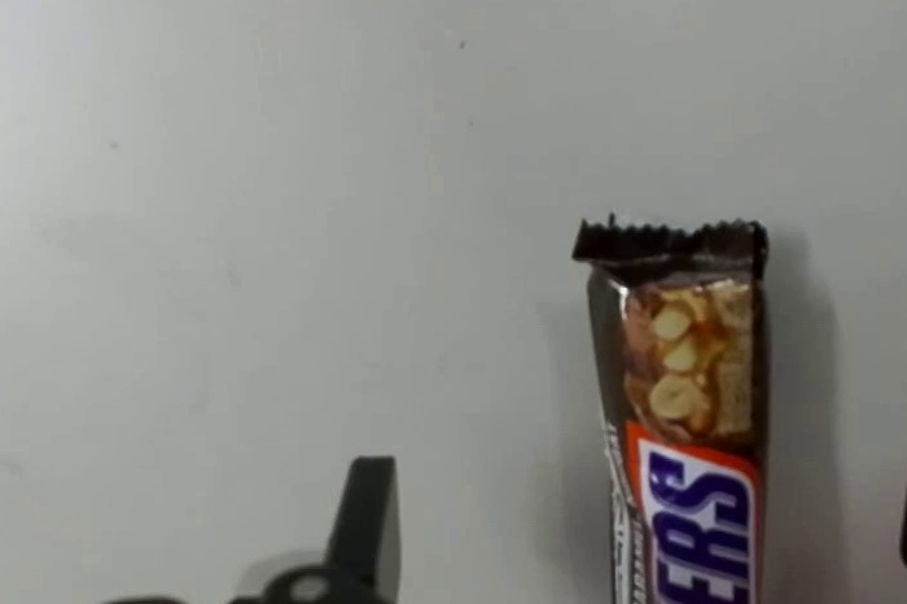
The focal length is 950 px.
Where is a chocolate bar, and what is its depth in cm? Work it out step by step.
Position in the image: (675, 293)
Edges: (608, 458), (763, 457)
Size in the image = √((763 - 608)² + (458 - 457)²) = 155 px
Actual size ≈ 2.7 cm
Distance = focal length · actual size / size in the image = 950 · 2.7 / 155 = 16.5 cm
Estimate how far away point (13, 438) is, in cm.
19.6
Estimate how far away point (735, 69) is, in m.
0.17
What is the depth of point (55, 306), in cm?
19.0
